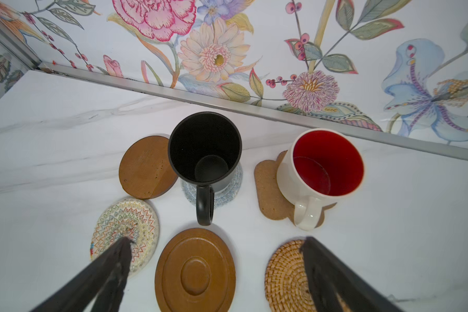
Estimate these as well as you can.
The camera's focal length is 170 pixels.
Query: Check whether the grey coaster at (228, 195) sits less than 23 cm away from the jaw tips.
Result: Yes.
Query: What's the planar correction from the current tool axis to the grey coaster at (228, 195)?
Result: 1.9 cm to the right and 9.8 cm down.
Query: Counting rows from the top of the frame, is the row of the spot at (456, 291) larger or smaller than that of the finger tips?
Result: Larger.
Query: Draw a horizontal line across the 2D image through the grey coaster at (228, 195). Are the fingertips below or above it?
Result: Below.
